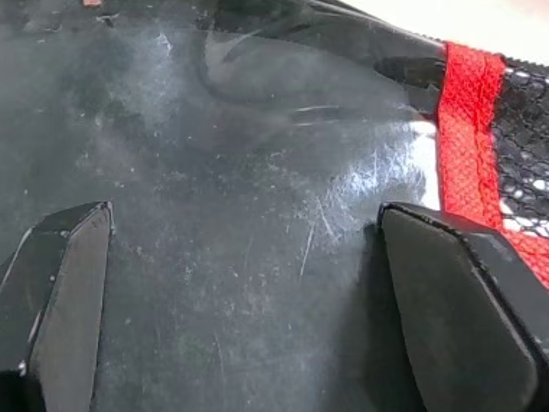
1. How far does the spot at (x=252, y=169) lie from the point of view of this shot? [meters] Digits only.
0.118
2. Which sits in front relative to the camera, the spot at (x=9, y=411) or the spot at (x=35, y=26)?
spot at (x=9, y=411)
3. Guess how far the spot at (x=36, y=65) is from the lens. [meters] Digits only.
0.129
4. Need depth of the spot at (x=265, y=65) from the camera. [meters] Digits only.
0.132
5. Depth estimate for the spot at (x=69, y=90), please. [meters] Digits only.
0.126
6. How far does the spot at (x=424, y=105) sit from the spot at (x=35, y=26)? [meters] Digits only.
0.094
